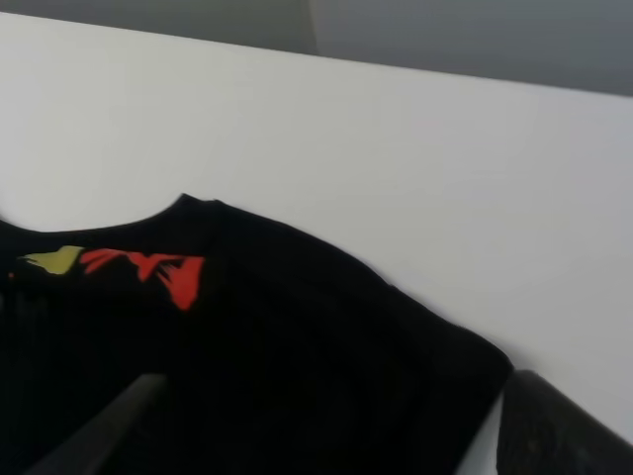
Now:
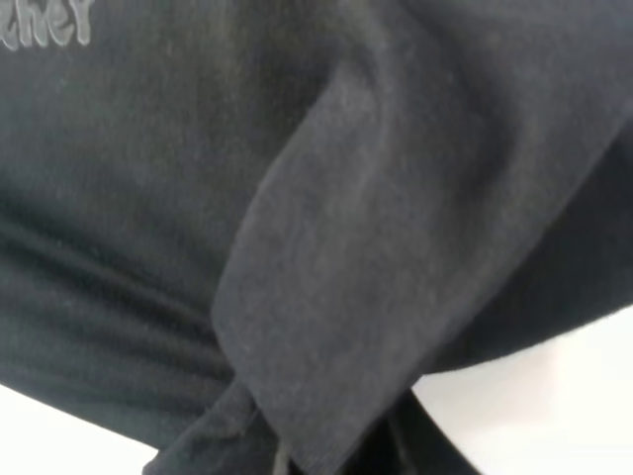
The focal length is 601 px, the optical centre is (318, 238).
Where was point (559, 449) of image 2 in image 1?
out of view
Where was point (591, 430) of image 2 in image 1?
out of view
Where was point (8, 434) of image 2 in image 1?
out of view
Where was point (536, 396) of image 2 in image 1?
out of view
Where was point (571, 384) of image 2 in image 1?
out of view
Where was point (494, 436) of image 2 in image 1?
out of view
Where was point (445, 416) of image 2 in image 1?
out of view
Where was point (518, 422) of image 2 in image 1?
out of view
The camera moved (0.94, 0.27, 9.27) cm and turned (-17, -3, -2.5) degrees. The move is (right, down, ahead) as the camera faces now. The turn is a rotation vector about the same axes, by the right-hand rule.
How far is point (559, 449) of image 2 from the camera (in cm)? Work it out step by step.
In image 1: out of view, so can't triangulate
Depth by eye ≈ 17.4 cm
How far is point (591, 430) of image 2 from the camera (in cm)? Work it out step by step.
In image 1: out of view, so can't triangulate
Depth by eye ≈ 17.2 cm
